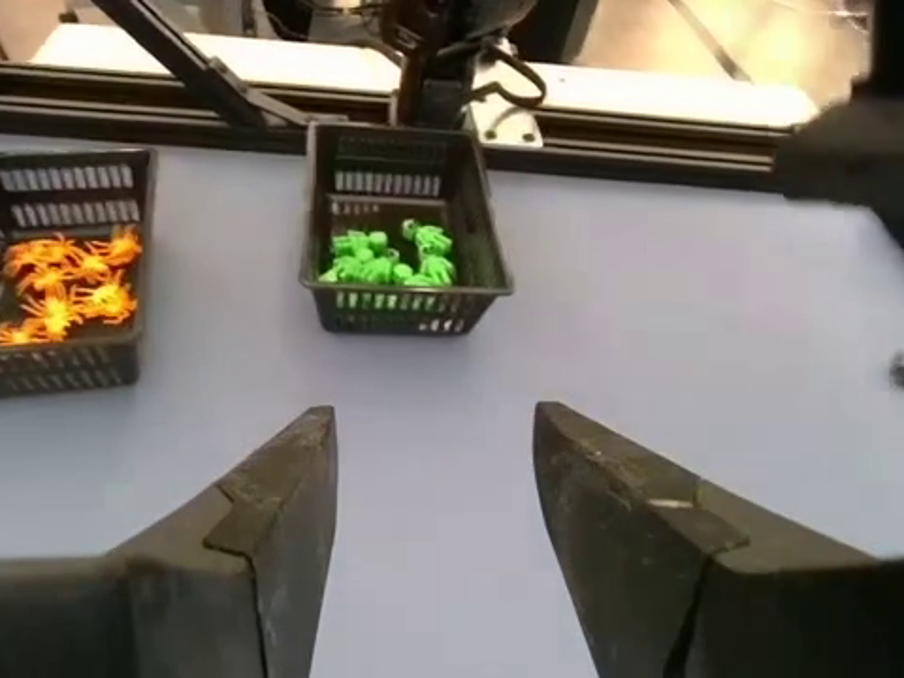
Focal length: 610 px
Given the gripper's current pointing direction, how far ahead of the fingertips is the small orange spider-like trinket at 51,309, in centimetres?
Approx. 22.8 cm.
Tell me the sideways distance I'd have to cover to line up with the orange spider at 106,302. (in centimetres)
16.2 cm to the left.
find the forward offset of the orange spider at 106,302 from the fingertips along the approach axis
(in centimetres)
Estimated 23.3 cm.
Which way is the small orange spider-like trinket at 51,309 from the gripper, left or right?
The small orange spider-like trinket at 51,309? left.
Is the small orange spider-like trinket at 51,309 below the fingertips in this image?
No.
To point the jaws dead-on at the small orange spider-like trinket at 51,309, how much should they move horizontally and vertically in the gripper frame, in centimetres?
It's 19.1 cm to the left and 5.1 cm down.
